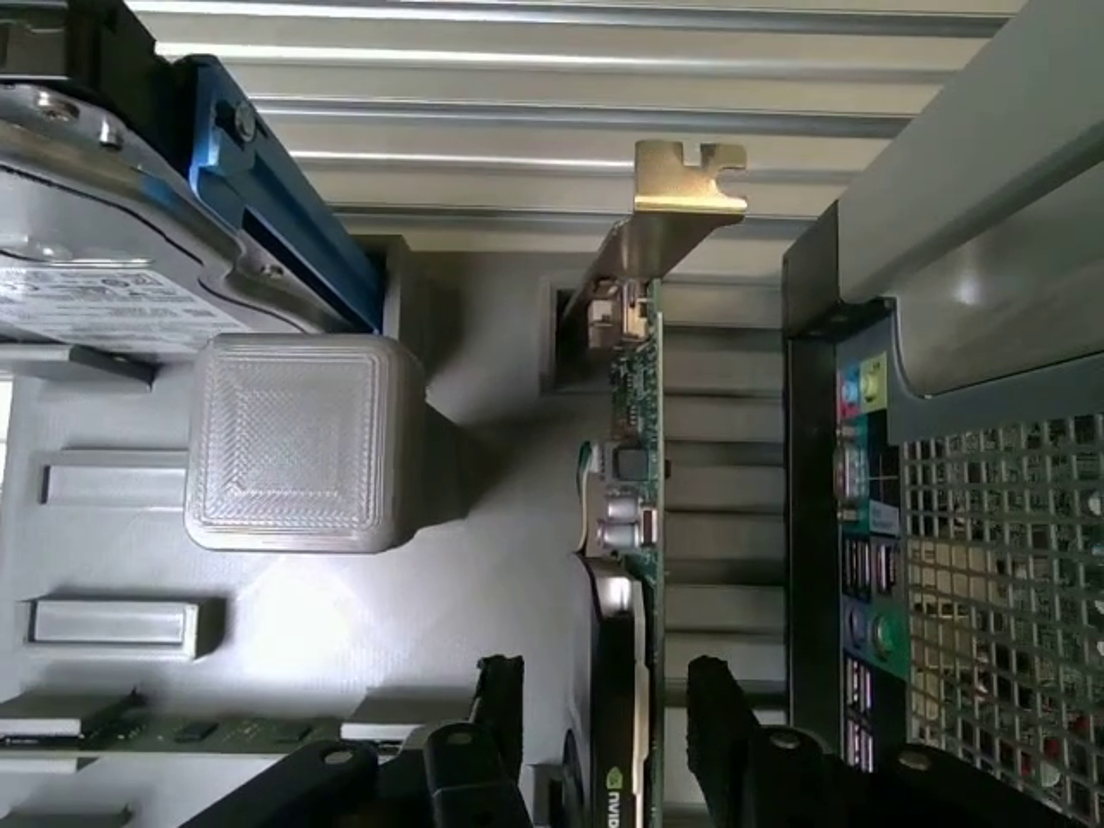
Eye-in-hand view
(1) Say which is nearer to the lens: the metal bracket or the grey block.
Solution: grey block
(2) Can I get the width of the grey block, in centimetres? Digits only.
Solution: 3.0
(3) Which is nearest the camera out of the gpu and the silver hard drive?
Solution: silver hard drive
